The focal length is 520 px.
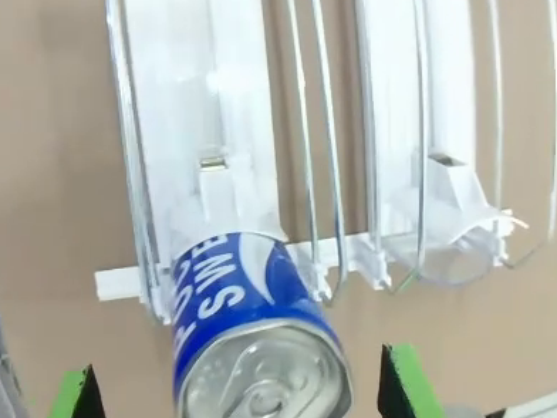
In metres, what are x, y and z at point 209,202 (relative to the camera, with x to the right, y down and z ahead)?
(-0.033, -0.003, 0.245)

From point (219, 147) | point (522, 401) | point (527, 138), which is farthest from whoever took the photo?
point (522, 401)

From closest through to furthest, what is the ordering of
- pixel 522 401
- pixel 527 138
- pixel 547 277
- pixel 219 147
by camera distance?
pixel 219 147, pixel 527 138, pixel 547 277, pixel 522 401

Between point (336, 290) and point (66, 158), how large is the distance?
165 millimetres

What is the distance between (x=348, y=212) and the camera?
28.2 cm

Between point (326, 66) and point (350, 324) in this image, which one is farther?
point (350, 324)

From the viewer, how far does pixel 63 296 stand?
265mm

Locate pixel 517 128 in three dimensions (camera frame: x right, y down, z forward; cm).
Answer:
(14.8, -4.9, 29.3)

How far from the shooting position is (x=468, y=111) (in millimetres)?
278

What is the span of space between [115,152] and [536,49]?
254mm

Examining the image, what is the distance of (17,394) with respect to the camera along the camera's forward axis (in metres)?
1.222

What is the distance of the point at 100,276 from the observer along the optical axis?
264 mm

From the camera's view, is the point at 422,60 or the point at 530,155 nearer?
the point at 422,60

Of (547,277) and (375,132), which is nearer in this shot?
(375,132)

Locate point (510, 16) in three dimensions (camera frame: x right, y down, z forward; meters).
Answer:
(0.141, -0.113, 0.273)

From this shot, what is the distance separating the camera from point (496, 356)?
0.341 m

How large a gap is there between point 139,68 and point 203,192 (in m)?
0.068

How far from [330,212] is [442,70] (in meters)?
0.100

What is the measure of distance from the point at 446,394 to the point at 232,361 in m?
0.262

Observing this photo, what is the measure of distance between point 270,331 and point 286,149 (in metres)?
0.145

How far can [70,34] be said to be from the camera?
229 mm

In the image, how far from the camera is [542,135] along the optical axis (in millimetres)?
299

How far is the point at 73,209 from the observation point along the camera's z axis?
0.831 ft
